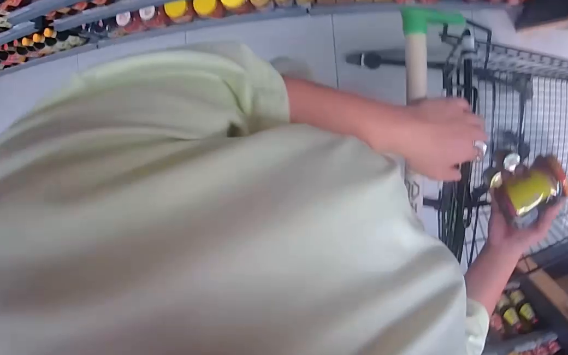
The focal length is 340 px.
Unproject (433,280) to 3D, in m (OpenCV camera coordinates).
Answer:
(0.107, 0.079, 0.222)

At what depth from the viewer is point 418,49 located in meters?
0.354

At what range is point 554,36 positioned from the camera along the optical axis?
1.028 metres

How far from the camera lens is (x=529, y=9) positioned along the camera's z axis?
0.978 m

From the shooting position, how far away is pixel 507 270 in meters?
0.385

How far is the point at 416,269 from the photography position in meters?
0.217

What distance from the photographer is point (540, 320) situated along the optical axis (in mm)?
968

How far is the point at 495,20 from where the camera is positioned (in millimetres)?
1079

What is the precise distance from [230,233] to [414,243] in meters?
0.153

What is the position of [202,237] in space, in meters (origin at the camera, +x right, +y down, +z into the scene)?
(-0.030, 0.023, 0.122)

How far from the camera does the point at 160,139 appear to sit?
0.141m

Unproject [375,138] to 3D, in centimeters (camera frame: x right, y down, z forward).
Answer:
(9.3, -3.9, 33.4)

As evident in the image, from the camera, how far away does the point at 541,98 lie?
76.8 centimetres
